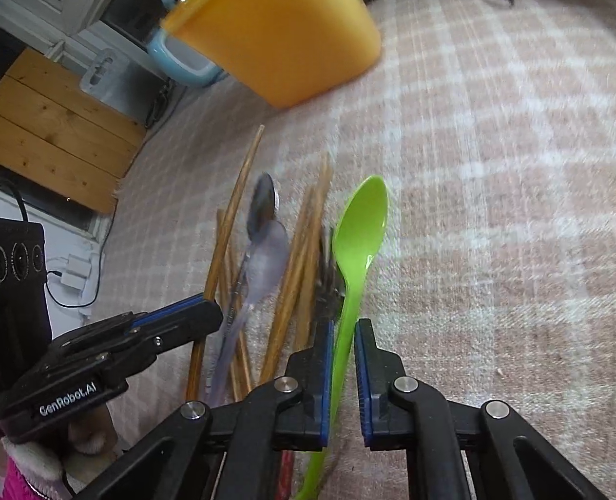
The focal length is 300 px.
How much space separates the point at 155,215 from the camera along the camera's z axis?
37.7cm

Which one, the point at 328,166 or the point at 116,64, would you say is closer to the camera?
the point at 328,166

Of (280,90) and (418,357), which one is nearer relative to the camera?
(418,357)

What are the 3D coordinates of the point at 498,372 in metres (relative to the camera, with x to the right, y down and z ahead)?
(0.084, 0.056, 0.106)

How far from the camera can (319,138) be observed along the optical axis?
0.224 m

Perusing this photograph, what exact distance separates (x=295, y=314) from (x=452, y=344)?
0.301 feet

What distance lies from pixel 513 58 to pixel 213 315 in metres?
0.258

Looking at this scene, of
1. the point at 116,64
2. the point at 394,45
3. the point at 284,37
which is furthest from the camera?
the point at 116,64

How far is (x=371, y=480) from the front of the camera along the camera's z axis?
12.1cm

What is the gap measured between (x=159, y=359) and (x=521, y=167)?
341 mm

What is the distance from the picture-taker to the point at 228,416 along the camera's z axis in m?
0.070

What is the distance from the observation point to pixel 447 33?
182 mm

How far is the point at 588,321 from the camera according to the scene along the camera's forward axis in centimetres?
8.5

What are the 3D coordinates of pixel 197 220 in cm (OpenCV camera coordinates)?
(-11.6, -3.0, 29.7)

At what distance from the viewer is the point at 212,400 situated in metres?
0.200

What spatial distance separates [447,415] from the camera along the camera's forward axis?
0.060m

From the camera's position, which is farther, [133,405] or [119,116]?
[119,116]

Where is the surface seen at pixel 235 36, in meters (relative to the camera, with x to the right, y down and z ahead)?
(-0.059, -0.159, 0.179)

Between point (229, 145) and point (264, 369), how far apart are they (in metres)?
0.241

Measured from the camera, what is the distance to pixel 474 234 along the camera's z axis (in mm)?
133

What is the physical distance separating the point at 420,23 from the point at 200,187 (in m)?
0.285

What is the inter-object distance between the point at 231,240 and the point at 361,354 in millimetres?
179

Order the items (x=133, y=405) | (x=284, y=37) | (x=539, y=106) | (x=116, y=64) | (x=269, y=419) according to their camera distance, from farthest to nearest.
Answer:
(x=116, y=64)
(x=133, y=405)
(x=284, y=37)
(x=539, y=106)
(x=269, y=419)
